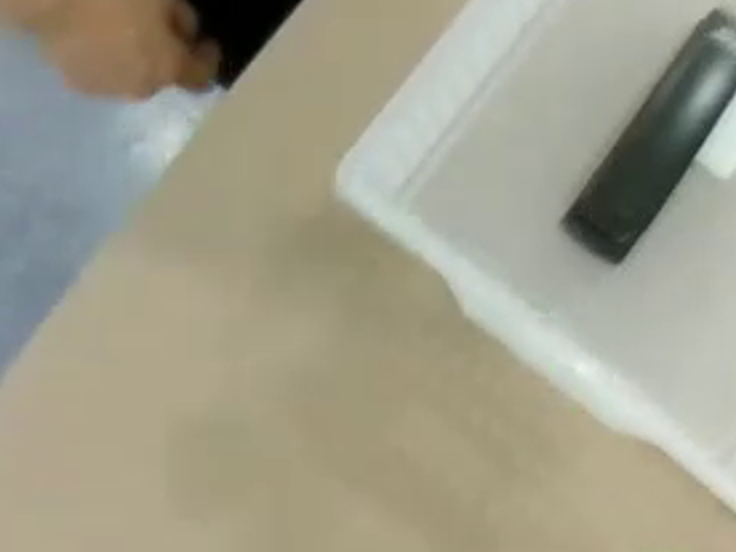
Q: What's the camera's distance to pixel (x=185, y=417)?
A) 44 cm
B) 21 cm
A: A
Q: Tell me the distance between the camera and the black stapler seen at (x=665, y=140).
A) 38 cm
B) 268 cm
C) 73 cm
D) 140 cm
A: A
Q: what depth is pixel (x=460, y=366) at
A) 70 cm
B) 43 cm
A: B
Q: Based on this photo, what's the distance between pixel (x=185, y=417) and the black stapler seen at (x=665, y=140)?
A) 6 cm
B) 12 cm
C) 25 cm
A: C
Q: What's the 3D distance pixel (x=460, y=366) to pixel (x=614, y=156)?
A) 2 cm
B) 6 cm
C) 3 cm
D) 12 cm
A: D
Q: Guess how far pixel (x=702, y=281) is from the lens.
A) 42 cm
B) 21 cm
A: A
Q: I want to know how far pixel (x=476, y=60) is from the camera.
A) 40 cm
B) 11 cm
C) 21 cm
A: A
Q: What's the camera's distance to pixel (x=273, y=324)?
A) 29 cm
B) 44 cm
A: B
